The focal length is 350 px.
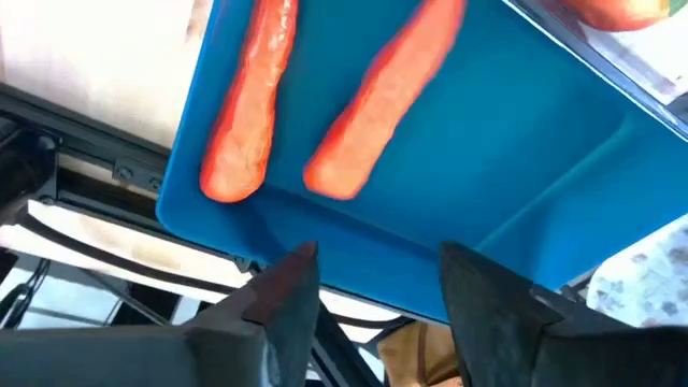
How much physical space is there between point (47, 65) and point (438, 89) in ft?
0.77

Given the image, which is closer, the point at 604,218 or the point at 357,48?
the point at 357,48

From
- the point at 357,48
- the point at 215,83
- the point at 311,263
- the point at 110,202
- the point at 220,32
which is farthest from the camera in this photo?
the point at 110,202

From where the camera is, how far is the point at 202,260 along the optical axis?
1.056 ft

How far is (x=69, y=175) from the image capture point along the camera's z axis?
0.25 metres

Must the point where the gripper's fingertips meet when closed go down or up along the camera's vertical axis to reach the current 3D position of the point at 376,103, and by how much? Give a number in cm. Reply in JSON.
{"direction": "up", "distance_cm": 7.2}

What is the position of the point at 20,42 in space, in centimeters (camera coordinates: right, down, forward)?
(-18.5, -8.8, 19.6)

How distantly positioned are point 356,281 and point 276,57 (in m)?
0.16

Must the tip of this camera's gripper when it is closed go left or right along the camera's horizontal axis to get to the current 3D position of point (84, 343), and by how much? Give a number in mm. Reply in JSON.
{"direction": "left", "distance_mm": 37}

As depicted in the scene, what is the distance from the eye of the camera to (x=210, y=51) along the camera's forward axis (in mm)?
143

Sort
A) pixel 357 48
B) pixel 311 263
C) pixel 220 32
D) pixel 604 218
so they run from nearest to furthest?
pixel 311 263 < pixel 220 32 < pixel 357 48 < pixel 604 218

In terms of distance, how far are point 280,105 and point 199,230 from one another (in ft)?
0.30

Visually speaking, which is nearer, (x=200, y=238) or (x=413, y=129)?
(x=200, y=238)

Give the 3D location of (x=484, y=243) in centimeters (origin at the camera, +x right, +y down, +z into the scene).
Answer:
(11.9, 4.0, 30.2)

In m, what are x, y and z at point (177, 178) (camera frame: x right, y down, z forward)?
(-0.094, -0.010, 0.194)

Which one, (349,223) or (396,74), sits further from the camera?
(349,223)

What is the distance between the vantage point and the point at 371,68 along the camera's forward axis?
19.2 cm

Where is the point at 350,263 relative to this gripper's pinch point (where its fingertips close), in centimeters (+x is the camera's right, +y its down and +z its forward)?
(-0.7, 3.0, 14.7)

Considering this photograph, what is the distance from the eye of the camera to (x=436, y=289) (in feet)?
0.92

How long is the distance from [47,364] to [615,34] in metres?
0.26

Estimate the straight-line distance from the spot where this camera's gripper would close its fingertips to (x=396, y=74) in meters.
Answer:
0.12

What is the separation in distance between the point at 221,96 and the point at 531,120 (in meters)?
0.19

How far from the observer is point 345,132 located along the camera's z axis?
0.685ft

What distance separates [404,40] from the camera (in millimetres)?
179

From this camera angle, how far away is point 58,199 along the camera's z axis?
0.25 meters

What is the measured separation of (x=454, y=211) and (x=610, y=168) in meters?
0.11

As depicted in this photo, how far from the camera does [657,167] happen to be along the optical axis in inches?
8.20
